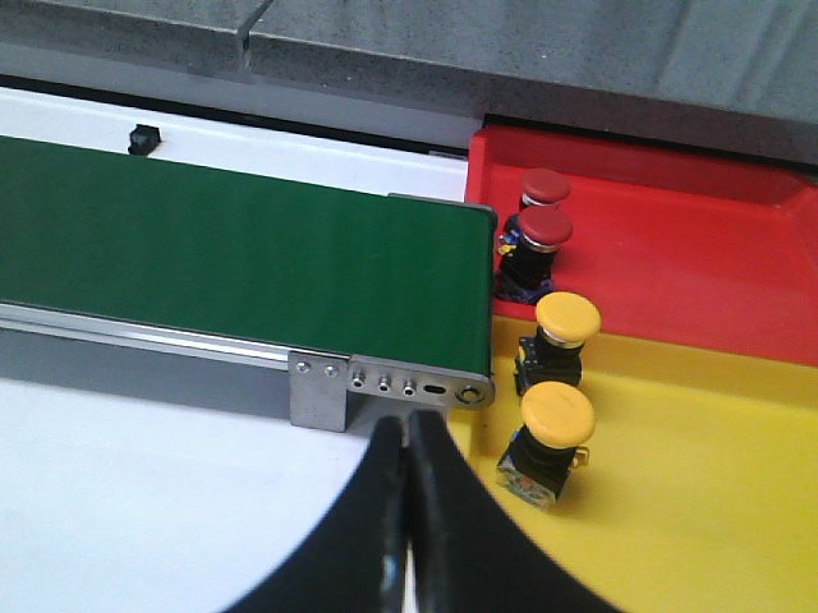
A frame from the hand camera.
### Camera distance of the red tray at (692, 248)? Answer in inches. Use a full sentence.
The red tray at (692, 248) lies at roughly 21.5 in from the camera.

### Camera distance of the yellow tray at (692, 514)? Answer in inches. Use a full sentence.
The yellow tray at (692, 514) lies at roughly 14.4 in from the camera.

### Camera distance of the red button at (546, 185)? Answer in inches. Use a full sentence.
The red button at (546, 185) lies at roughly 18.1 in from the camera.

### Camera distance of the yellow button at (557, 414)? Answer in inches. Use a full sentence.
The yellow button at (557, 414) lies at roughly 12.5 in from the camera.

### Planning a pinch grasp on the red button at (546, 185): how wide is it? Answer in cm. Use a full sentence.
A grasp on the red button at (546, 185) requires a jaw opening of about 3.4 cm.

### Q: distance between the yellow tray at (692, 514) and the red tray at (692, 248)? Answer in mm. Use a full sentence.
In the real scene, the yellow tray at (692, 514) and the red tray at (692, 248) are separated by 258 mm, point to point.

